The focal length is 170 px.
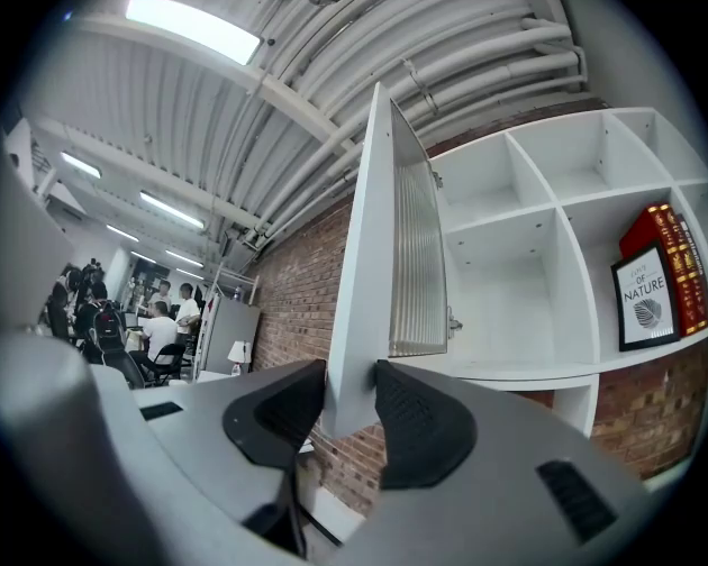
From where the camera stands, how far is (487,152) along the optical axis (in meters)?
0.375

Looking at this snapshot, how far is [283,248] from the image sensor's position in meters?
2.184

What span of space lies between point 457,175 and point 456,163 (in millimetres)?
51

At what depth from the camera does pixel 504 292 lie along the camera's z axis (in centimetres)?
40.5

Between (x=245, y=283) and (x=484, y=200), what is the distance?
2.871 m

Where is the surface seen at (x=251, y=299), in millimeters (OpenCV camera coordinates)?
(-1553, 252, 2331)

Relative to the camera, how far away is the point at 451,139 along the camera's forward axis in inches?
31.28

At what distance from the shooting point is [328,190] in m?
1.372

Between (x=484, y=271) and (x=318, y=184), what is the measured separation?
1382mm

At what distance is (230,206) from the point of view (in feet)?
6.877

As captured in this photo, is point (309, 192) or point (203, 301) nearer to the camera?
point (309, 192)

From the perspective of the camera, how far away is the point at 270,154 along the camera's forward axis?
4.598 ft

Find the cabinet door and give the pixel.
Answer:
(366, 276)

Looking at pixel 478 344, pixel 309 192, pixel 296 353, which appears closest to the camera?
pixel 478 344

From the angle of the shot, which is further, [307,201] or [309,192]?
[307,201]

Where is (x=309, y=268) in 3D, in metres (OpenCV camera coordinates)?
(-0.391, -0.123, 1.460)

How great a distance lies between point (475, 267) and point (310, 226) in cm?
167.6

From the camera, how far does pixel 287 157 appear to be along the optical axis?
143.9cm
